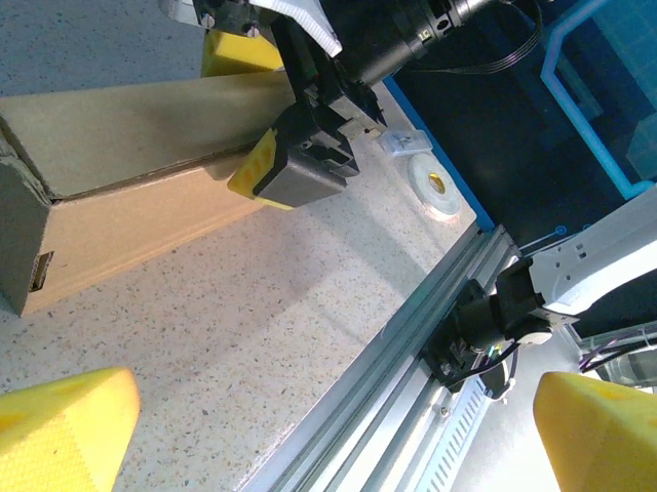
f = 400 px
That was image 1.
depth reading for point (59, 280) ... 244 mm
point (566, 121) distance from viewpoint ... 662 mm
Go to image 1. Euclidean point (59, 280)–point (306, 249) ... 249 mm
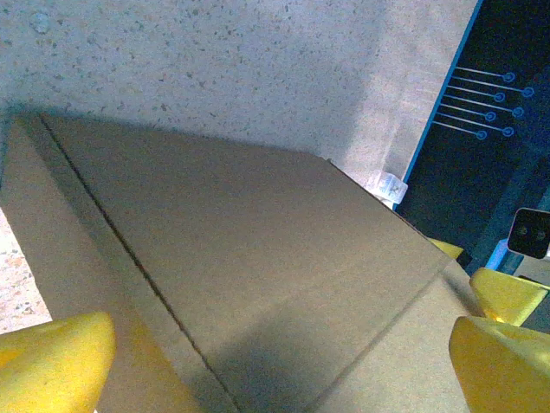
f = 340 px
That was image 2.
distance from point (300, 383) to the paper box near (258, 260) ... 55 mm
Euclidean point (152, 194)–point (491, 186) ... 694 mm
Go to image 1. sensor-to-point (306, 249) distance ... 448 mm
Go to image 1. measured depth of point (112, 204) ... 188 mm
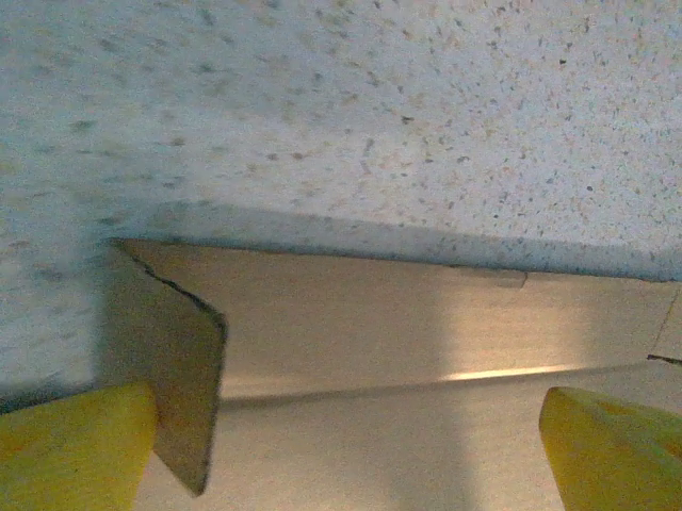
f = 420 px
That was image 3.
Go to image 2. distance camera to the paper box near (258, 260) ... 145 mm
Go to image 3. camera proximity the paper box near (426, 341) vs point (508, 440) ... The paper box near (426, 341)
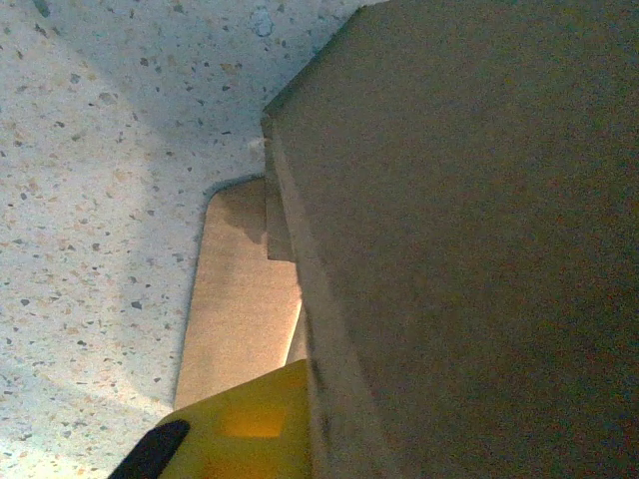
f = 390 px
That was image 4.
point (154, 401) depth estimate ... 178 mm
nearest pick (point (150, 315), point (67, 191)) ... Point (67, 191)
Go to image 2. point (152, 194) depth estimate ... 147 mm
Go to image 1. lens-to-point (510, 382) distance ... 561 mm
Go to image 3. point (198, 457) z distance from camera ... 87 mm
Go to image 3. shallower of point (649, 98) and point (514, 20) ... Point (514, 20)
